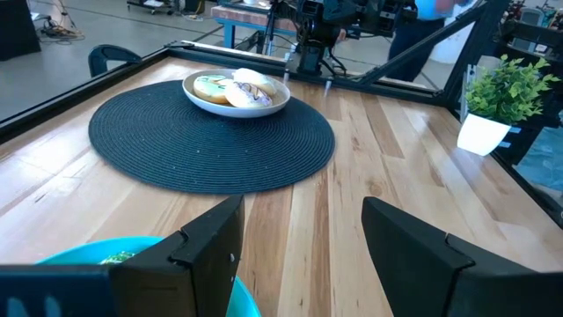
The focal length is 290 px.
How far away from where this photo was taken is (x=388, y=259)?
8.7 cm

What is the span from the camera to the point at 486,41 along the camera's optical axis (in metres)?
0.646

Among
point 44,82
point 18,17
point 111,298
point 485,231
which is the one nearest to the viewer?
point 111,298

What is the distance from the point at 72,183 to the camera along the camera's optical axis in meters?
0.311

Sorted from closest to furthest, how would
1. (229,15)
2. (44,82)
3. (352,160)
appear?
(352,160), (229,15), (44,82)

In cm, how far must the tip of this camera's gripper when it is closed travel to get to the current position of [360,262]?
20.2

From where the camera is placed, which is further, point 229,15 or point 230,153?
point 229,15

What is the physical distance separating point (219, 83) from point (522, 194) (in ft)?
1.752

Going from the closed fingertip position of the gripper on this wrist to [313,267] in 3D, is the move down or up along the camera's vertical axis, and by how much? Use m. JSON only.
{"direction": "down", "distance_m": 0.082}

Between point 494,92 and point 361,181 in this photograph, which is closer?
point 361,181

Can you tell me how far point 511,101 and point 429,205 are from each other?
260 mm

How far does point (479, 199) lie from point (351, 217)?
8.50 inches

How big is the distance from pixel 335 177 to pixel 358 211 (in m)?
0.068

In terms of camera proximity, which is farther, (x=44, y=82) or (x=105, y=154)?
(x=44, y=82)

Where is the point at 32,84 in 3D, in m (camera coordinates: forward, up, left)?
(2.320, 0.625, 2.074)

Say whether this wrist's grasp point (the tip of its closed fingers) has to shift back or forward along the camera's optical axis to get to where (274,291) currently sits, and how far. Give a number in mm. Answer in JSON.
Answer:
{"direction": "forward", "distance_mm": 134}

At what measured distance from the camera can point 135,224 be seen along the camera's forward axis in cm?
27.7

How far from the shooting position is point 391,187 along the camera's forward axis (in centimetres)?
39.9

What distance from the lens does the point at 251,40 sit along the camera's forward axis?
223.7 cm

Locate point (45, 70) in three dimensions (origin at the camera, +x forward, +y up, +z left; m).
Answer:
(2.594, 0.837, 2.198)

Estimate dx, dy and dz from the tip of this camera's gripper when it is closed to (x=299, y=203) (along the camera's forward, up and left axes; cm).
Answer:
(23.4, -3.3, -0.9)

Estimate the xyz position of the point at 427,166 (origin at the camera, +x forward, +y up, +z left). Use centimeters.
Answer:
(46.6, -1.0, -23.7)

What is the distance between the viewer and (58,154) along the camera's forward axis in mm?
348

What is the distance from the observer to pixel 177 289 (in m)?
0.050

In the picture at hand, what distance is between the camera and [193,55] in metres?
0.739

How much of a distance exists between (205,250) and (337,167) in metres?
0.371

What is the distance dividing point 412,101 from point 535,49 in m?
0.370
